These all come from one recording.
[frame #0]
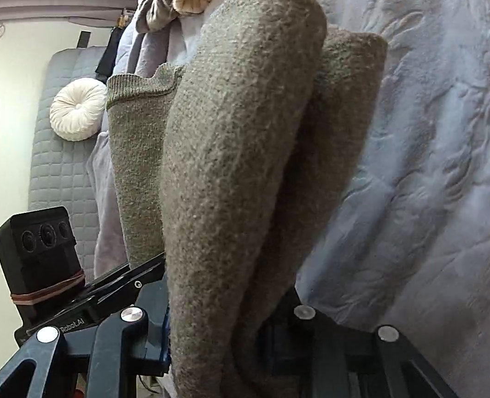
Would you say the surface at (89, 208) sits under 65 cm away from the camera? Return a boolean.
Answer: false
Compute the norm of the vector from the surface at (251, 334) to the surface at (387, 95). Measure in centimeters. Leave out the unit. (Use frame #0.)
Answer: 13.5
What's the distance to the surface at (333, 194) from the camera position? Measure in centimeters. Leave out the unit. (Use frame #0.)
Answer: 7.3
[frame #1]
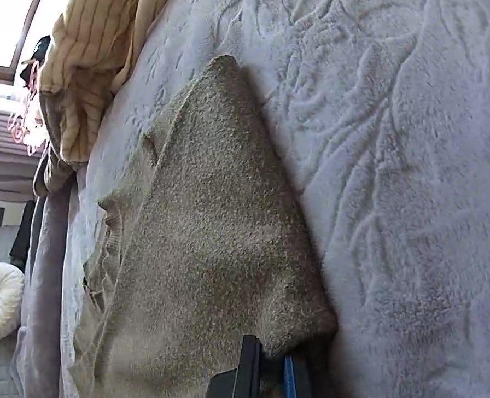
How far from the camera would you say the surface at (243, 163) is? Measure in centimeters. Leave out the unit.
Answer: 13.0
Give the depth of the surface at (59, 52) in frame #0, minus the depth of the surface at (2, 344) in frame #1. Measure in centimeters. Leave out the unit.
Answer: 30.6
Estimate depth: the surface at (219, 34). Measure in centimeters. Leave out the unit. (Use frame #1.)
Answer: 19.3
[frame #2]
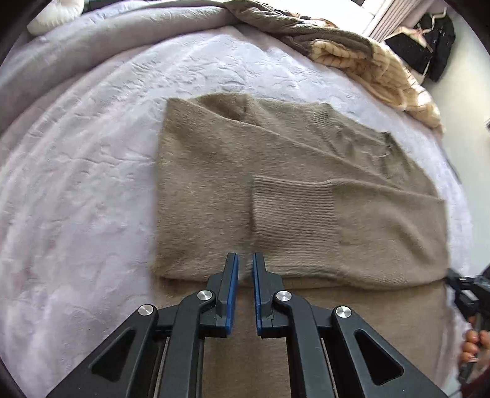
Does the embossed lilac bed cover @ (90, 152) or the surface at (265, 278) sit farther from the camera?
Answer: embossed lilac bed cover @ (90, 152)
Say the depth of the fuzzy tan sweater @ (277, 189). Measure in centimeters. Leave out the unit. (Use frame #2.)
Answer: 15.1
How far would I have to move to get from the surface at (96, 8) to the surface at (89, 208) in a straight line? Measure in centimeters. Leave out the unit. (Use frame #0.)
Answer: 156.0
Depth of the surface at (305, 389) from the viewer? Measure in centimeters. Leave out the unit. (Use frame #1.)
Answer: 7.8
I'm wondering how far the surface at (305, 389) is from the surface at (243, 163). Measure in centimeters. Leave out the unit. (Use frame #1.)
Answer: 8.4
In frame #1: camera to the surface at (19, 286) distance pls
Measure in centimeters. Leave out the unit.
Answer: 122.5
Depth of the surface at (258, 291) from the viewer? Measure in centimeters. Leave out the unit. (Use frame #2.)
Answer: 8.0
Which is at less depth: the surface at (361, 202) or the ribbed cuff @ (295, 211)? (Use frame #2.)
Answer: ribbed cuff @ (295, 211)
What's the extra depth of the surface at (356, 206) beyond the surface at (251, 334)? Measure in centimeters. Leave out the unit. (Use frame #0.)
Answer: 8.2
